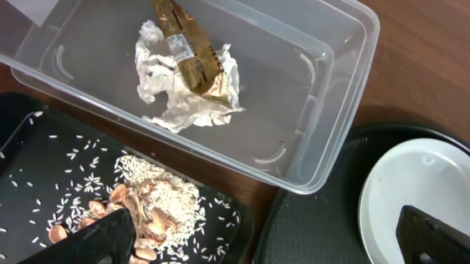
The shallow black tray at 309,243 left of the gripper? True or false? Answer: False
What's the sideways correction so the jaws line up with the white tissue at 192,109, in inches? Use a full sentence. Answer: The arm's lateral step to align the jaws with the white tissue at 192,109 is 2.9 inches left.
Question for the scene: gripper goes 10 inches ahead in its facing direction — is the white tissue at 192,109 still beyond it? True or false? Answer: False
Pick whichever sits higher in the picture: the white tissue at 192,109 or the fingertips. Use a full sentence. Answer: In the picture, the white tissue at 192,109 appears higher than the fingertips.
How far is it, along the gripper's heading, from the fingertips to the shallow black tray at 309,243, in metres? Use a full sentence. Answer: The approach depth from the fingertips to the shallow black tray at 309,243 is about 0.147 metres.
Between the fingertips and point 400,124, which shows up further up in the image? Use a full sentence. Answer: In the image, point 400,124 appears further up.
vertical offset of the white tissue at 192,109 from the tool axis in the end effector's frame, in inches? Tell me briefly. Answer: Shift 1.2 inches down.
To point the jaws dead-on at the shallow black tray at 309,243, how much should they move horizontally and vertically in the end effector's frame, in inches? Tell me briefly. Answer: It's 1.9 inches right and 7.2 inches down.
